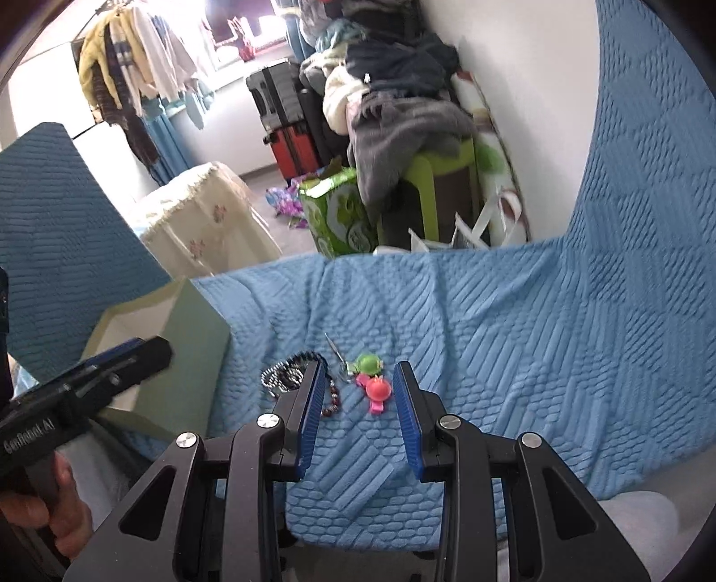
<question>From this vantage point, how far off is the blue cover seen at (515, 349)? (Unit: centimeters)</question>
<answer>24.8 centimeters.</answer>
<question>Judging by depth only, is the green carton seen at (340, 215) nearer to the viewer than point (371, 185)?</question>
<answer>No.</answer>
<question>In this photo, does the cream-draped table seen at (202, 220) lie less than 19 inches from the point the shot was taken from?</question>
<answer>No.</answer>
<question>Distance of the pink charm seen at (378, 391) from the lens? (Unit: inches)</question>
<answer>9.6 inches.</answer>
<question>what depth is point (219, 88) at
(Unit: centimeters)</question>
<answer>146.5 centimeters.</answer>
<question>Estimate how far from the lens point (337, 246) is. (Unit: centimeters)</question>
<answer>85.1 centimeters.</answer>
